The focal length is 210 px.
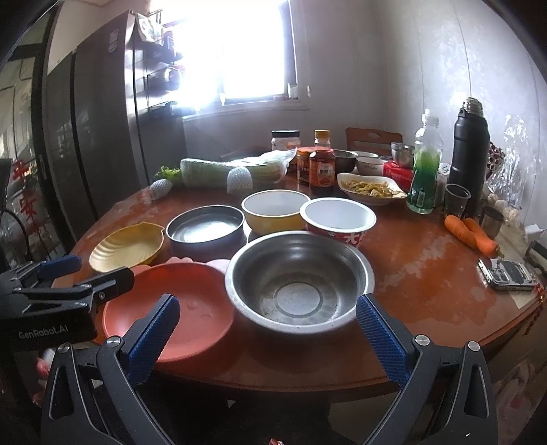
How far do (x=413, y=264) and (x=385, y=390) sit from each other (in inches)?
7.35

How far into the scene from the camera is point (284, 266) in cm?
25.5

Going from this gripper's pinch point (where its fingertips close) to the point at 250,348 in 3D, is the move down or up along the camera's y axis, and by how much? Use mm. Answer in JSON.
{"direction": "down", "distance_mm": 70}

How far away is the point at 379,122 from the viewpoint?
1.292 metres

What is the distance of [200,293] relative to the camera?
0.227m

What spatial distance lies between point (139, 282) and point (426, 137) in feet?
1.830

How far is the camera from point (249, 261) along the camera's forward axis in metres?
0.235

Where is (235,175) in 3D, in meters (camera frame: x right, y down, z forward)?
(-0.081, -0.134, 0.466)

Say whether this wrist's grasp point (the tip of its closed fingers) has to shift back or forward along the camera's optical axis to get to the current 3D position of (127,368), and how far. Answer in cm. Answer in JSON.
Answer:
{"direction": "back", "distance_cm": 7.6}

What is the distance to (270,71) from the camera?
1.233 meters

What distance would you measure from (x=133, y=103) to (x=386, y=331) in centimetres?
121.5

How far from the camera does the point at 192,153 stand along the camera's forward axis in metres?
1.451

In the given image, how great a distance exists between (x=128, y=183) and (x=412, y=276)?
1.202 meters

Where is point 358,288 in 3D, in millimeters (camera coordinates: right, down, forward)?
(88, 54, 193)

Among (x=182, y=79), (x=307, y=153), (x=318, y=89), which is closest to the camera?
(x=307, y=153)

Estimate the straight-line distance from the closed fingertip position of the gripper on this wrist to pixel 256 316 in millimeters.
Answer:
41

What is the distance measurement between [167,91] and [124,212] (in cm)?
105.3

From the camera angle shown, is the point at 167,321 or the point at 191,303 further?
the point at 191,303

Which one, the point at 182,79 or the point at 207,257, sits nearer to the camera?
the point at 207,257

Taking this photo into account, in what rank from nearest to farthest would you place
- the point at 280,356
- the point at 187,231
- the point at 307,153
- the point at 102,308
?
the point at 280,356
the point at 102,308
the point at 187,231
the point at 307,153

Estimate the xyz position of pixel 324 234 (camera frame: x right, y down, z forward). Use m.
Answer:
(0.067, 0.000, 0.254)

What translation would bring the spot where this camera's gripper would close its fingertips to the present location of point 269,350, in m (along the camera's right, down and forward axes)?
(-0.002, 0.069, 0.044)

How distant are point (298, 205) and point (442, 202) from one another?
1.297 ft

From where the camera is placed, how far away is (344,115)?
129.2cm

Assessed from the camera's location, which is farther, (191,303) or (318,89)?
(318,89)

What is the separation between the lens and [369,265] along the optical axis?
20.0cm

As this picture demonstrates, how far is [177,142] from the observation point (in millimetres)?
1268
